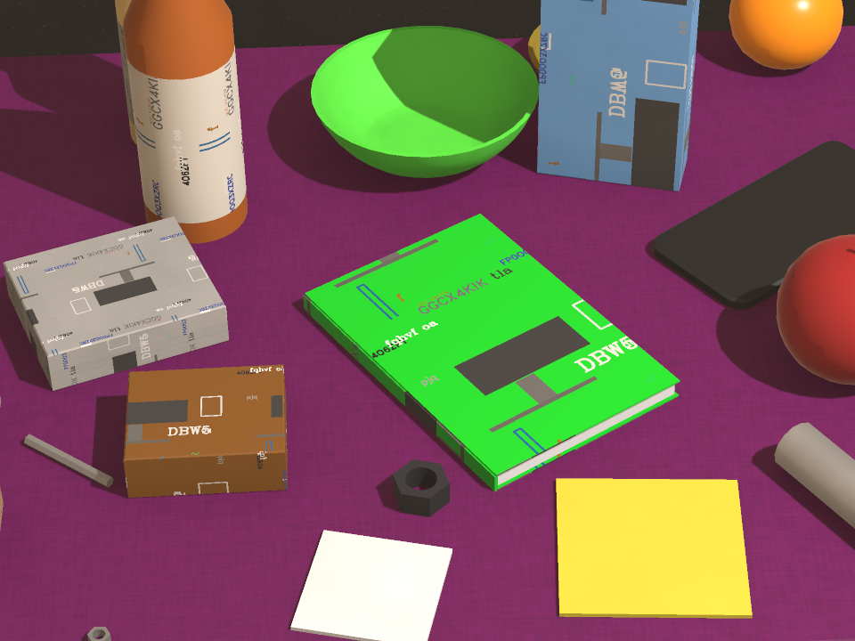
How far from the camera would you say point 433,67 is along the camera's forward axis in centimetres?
143.7

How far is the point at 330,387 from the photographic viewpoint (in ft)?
4.080

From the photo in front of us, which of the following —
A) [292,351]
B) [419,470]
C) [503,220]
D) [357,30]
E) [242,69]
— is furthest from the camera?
[357,30]

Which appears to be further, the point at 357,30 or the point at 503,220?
the point at 357,30

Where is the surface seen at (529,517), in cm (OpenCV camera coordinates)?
(5.2, 10.0, 116.8)

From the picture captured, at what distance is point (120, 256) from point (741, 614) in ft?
1.340

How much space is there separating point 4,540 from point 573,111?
42.3cm

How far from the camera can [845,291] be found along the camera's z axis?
1.192 m

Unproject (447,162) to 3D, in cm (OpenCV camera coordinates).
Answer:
(1.2, -9.2, 133.9)

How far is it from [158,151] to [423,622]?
341 millimetres

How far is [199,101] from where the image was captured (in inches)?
50.24

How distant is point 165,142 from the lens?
4.246 feet

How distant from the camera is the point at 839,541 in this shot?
1152mm

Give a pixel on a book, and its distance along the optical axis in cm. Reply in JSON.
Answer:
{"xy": [490, 350], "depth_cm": 124.8}

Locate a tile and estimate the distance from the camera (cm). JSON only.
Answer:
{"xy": [651, 548], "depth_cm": 114.7}

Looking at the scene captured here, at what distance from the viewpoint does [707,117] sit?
142.7cm

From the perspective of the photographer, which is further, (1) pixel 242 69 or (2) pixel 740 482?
(1) pixel 242 69

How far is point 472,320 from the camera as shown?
1.267 m

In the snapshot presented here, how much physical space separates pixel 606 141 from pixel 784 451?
263 mm
